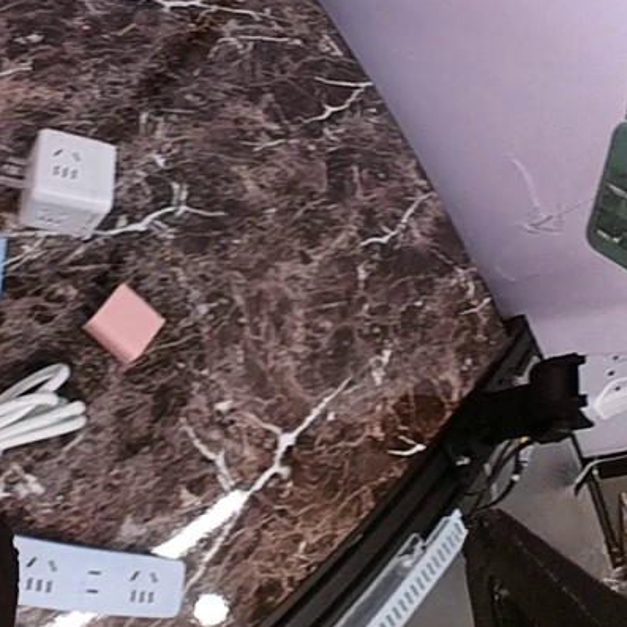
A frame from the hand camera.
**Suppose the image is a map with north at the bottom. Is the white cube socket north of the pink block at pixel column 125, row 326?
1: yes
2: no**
2

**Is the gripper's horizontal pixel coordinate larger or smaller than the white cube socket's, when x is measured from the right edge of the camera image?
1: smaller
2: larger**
1

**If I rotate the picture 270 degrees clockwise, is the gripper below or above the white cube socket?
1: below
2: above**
2

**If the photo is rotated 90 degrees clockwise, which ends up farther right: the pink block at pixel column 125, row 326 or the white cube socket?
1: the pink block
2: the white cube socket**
2

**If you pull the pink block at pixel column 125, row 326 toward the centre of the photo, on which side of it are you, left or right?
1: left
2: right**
2

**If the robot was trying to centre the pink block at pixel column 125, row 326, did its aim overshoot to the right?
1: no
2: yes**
2

